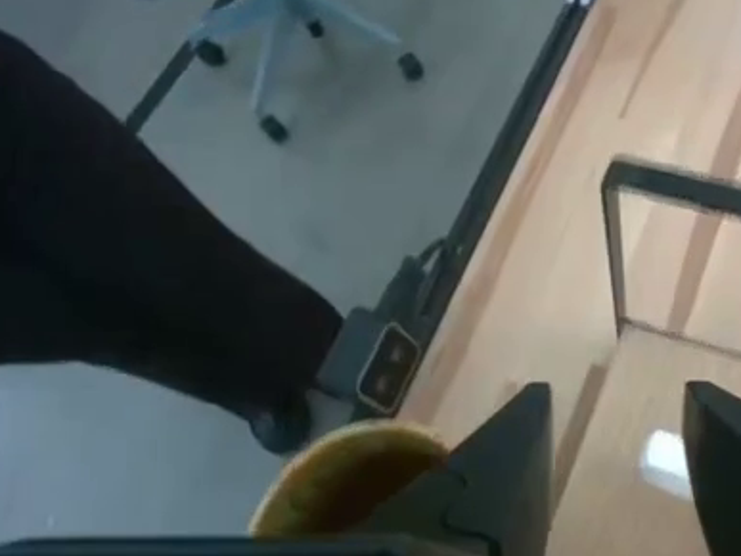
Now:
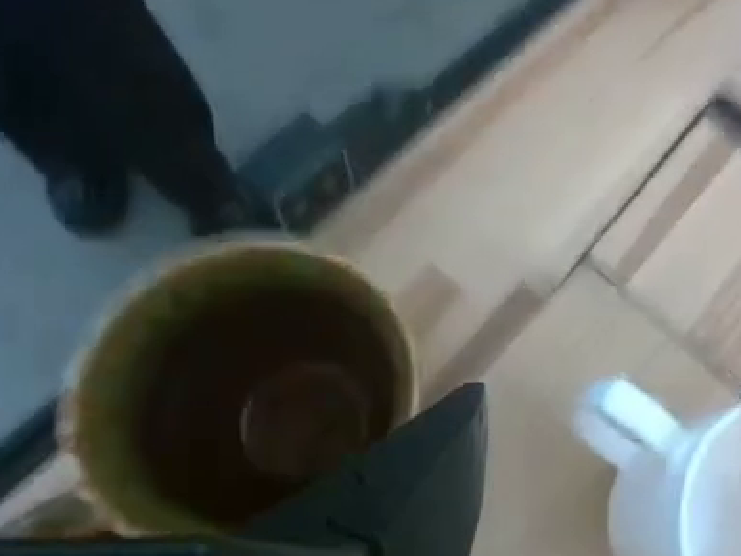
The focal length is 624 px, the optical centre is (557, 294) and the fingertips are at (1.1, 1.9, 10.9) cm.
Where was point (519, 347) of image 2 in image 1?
[599, 421]
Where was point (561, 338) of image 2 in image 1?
[633, 400]
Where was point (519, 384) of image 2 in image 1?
[607, 457]
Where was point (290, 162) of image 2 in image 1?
[359, 351]
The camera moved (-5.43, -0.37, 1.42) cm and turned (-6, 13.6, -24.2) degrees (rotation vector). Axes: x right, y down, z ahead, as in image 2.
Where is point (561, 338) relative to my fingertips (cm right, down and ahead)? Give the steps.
Same point in image 1: (633, 400)
Lens distortion: small
Without the rotation = (633, 400) rotated by (6, -13.6, 24.2) degrees = (452, 326)
Disparity in x = 452 - 561 = -109 px
Pixels from centre = 452 - 557 = -105 px
Depth = (focal length * move right - pixels from centre * move ahead) / disparity = (624 * (-5.43) - (-105) * 1.42) / (-109) = (-3388.32 - (-149.1)) / (-109) = -3239.22 / (-109) = 29.7 cm
Right of the camera = (x - centre x) * depth / focal length = (561 - 557) * 29.7 / 624 = 0.2 cm
Down from the camera = (y - centre y) * depth / focal length = (338 - 294) * 29.7 / 624 = 2.1 cm
From the fingertips = (right, down, depth) - fingertips = (0.2, 2.1, 29.7) - (1.1, 1.9, 10.9) = (-0.9, 0.2, 18.8) cm
Is that point where the fingertips would close? no
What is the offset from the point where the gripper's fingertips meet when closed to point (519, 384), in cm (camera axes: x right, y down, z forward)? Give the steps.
Same point in image 1: (607, 457)
Lens distortion: small
Without the rotation = (607, 457) rotated by (6, -13.6, 24.2) degrees = (405, 368)
Disparity in x = 405 - 519 = -114 px
Pixels from centre = 405 - 557 = -152 px
Depth = (focal length * move right - pixels from centre * move ahead) / disparity = (624 * (-5.43) - (-152) * 1.42) / (-114) = (-3388.32 - (-215.84)) / (-114) = -3172.48 / (-114) = 27.8 cm
Right of the camera = (x - centre x) * depth / focal length = (519 - 557) * 27.8 / 624 = -1.7 cm
Down from the camera = (y - centre y) * depth / focal length = (384 - 294) * 27.8 / 624 = 4.0 cm
From the fingertips = (right, down, depth) - fingertips = (-1.7, 4.0, 27.8) - (1.1, 1.9, 10.9) = (-2.8, 2.1, 16.9) cm
Is that point where the fingertips would close? no
